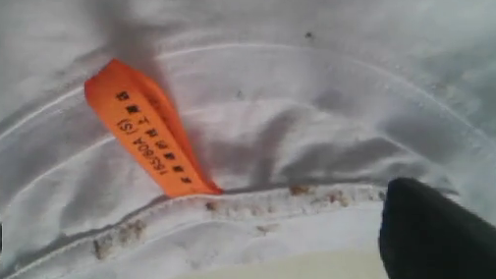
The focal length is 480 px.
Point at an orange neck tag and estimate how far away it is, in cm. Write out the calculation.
Pixel: (147, 127)
Edges: (131, 155), (178, 117)
Size in the image = sqrt((178 - 131)**2 + (155 - 117)**2) = 60 px
Physical size ~ 1.6 cm
Depth = focal length * physical size / size in the image = 480 * 1.6 / 60 = 12.8 cm
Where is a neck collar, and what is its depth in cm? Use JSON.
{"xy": [269, 205], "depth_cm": 14.2}
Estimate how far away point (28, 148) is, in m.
0.143
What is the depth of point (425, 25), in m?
0.134
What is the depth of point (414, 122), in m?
0.141
